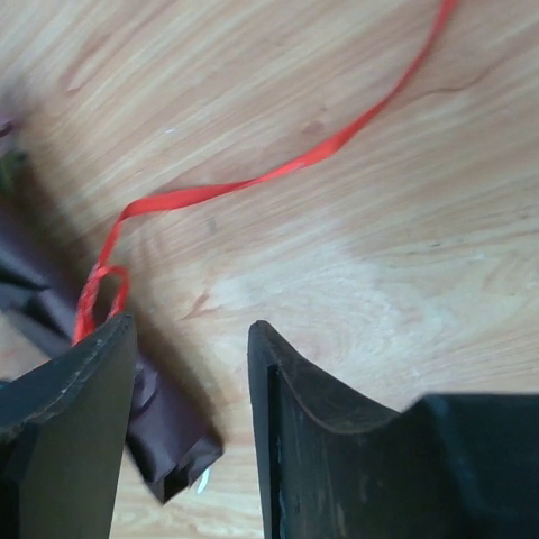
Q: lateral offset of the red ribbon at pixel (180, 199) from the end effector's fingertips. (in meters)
left 0.010 m
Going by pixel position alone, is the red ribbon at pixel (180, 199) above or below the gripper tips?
above
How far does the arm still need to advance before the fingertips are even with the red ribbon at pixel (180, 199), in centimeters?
approx. 11.0 cm
